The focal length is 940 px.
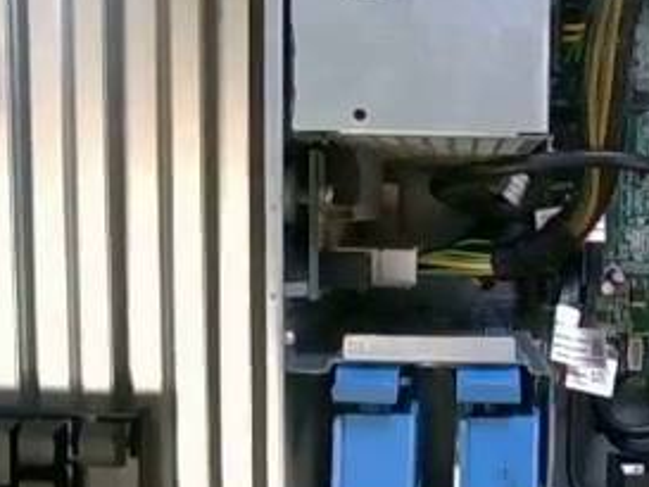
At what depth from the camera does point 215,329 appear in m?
0.409

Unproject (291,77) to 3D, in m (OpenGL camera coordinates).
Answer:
(-0.007, 0.040, -0.234)

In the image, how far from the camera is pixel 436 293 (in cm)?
30.6

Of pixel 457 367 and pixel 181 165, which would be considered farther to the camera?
pixel 181 165

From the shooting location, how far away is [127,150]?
0.415 meters

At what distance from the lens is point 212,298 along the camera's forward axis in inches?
16.11

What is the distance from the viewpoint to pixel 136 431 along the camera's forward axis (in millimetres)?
398

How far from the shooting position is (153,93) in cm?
41.2

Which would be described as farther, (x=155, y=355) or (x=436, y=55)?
(x=155, y=355)

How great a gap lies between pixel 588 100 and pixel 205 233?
0.184 metres

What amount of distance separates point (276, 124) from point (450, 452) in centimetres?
10.0

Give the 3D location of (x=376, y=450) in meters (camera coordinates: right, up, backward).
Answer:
(0.014, -0.054, -0.243)

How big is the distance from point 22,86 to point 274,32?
0.226 m

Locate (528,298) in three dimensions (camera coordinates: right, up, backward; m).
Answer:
(0.072, -0.019, -0.324)

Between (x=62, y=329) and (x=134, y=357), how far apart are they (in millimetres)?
33

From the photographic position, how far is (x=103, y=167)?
16.42 inches

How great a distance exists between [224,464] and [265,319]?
189mm

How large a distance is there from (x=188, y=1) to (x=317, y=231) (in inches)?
7.42

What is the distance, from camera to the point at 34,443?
385mm

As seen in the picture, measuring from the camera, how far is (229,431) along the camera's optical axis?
40.7cm

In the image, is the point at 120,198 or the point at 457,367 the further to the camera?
the point at 120,198
